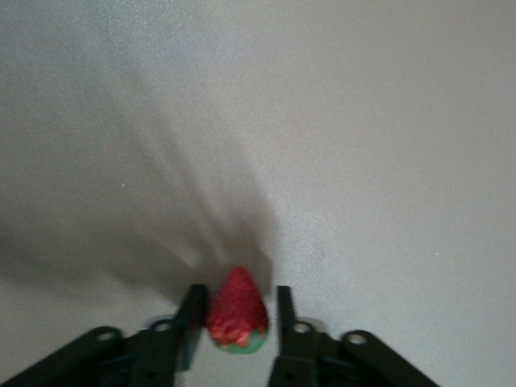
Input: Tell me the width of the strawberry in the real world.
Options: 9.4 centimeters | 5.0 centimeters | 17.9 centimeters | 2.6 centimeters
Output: 2.6 centimeters
